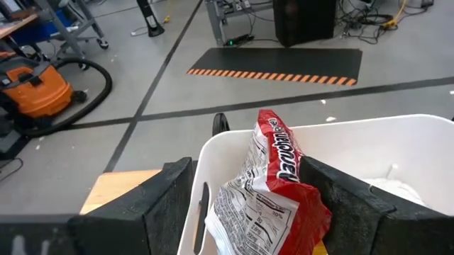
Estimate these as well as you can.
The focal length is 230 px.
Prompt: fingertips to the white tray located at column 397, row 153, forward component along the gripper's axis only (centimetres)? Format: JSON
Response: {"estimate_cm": 7.2}

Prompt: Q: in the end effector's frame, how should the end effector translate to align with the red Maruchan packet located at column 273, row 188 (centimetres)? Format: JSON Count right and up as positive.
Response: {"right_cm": 0.9, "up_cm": -0.2}

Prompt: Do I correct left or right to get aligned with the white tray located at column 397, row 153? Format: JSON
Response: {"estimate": "right"}

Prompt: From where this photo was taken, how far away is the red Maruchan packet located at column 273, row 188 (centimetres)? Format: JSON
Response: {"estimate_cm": 9.8}

